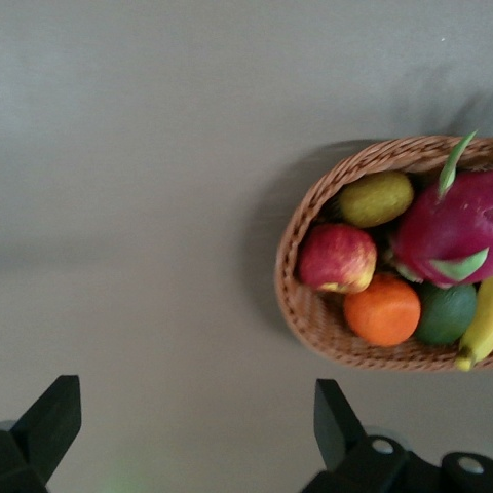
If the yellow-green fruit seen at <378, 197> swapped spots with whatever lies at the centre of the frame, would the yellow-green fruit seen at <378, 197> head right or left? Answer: left
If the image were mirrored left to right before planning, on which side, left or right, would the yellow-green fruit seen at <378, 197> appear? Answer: left
